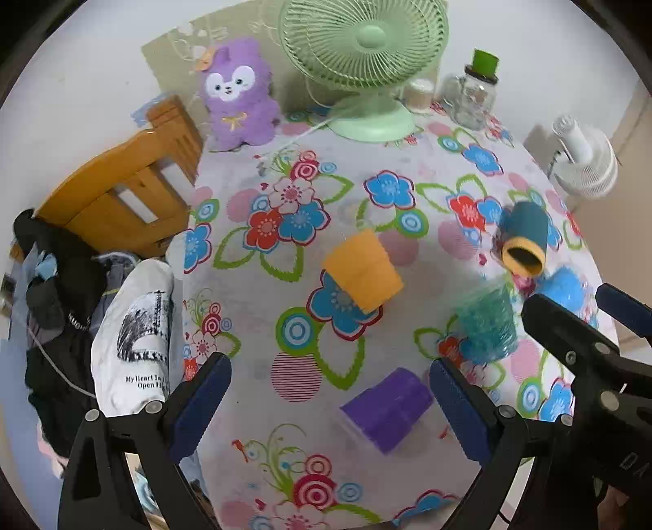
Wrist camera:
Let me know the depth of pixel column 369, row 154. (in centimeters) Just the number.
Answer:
38.0
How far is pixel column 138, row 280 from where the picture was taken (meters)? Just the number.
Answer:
0.477
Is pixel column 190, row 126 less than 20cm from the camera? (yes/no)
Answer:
No.
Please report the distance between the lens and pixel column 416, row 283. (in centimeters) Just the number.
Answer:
29.2
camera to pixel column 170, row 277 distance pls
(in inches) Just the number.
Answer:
20.2
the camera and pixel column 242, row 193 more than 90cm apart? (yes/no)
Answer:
No.
